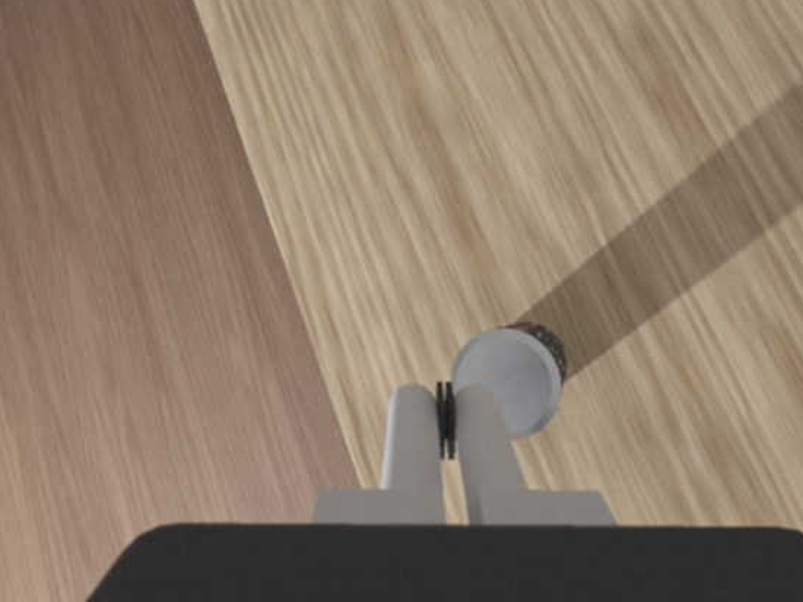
Question: Q: fingertip offset to the point at 508,406 in gripper frame?
A: right by 3.5 centimeters, then down by 4.1 centimeters, then forward by 8.7 centimeters
B: left by 3.5 centimeters, then up by 4.1 centimeters, then forward by 8.7 centimeters
C: right by 3.5 centimeters, then up by 4.1 centimeters, then forward by 8.7 centimeters
D: left by 3.5 centimeters, then down by 4.1 centimeters, then forward by 8.7 centimeters
Answer: A: right by 3.5 centimeters, then down by 4.1 centimeters, then forward by 8.7 centimeters

Question: The distance from the gripper fingertips to the can @ 516,373 is what?
A: 10.1 centimeters
B: 15.3 centimeters
Answer: A: 10.1 centimeters

